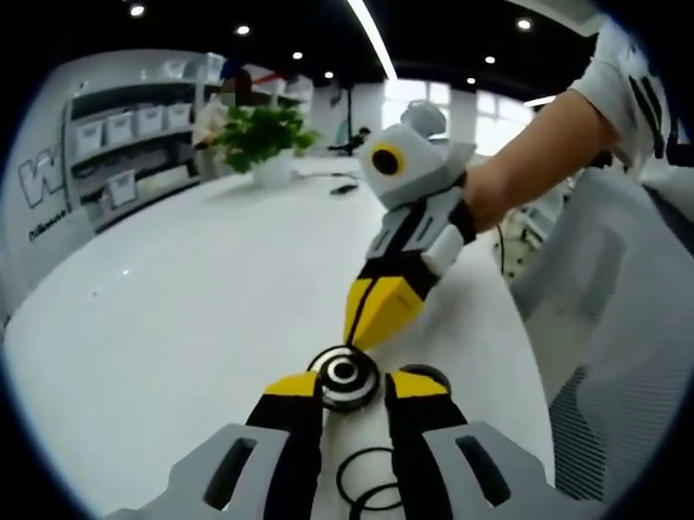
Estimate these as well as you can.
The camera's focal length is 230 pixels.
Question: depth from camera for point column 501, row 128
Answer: Maybe 141.4in.

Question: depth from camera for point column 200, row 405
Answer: Maybe 4.6in.

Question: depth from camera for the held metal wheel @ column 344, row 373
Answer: Maybe 5.3in.

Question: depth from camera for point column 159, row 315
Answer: Maybe 7.4in.

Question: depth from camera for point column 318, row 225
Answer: Maybe 15.6in.

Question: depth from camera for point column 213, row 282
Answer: Maybe 9.8in.

